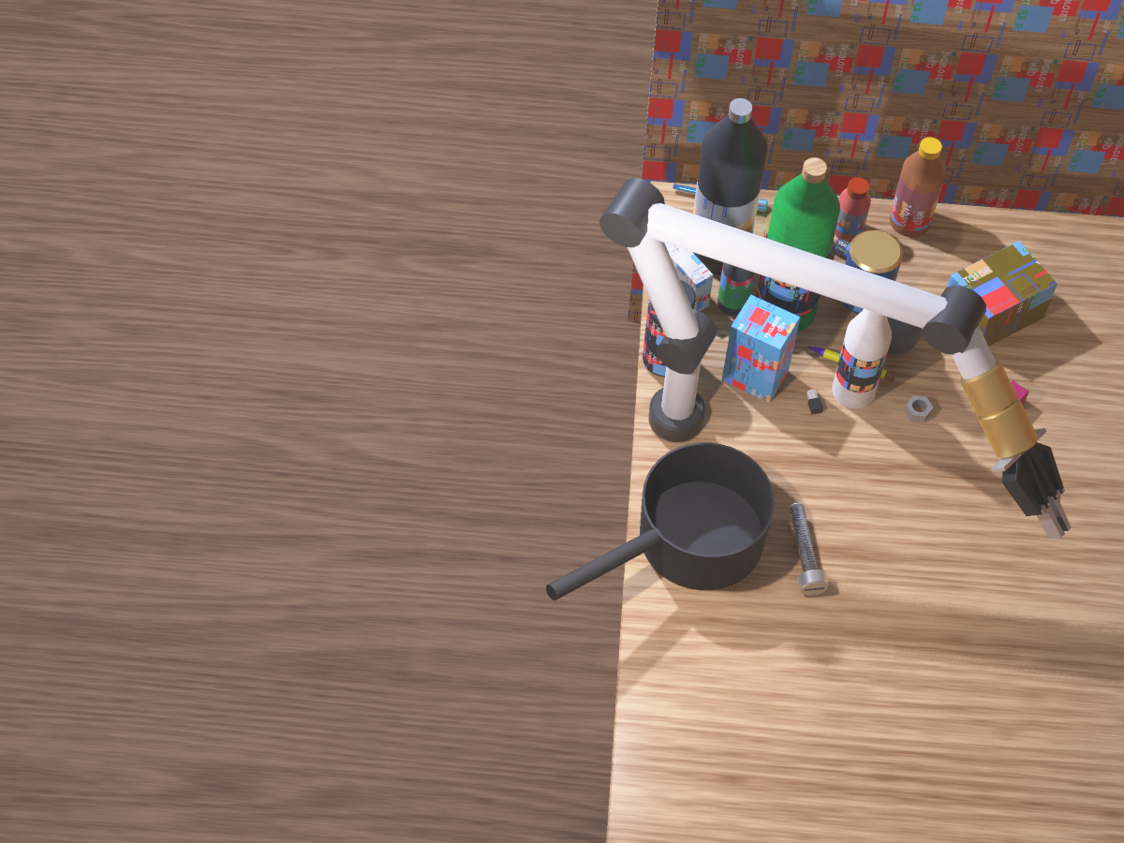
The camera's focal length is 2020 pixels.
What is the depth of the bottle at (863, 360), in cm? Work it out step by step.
True size ~ 6.0 cm
Edge pixels: (840, 353), (884, 366)
Size in the image = sqrt((884 - 840)**2 + (366 - 353)**2) = 46 px
Distance = focal length * true size / size in the image = 2020 * 6.0 / 46 = 263.5 cm
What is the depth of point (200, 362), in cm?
356.1
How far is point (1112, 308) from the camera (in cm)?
287.7
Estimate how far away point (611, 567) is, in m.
2.511
